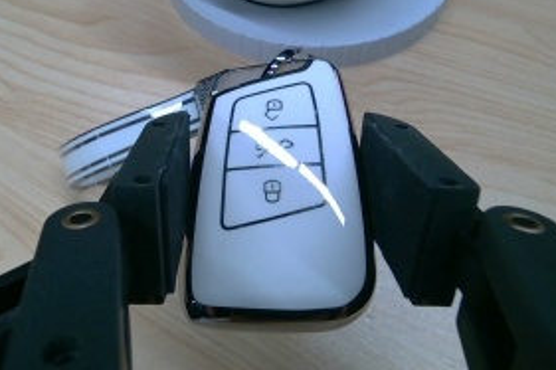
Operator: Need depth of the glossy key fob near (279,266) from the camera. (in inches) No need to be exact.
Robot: Depth: 3 inches.
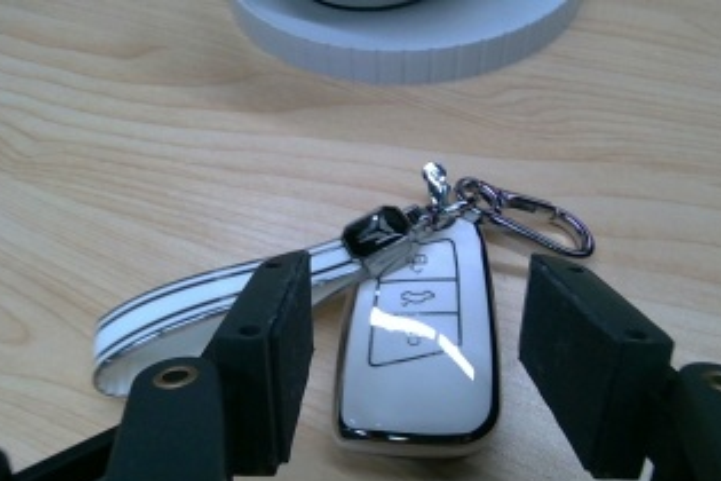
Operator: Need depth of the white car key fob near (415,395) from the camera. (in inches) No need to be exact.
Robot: Depth: 5 inches.
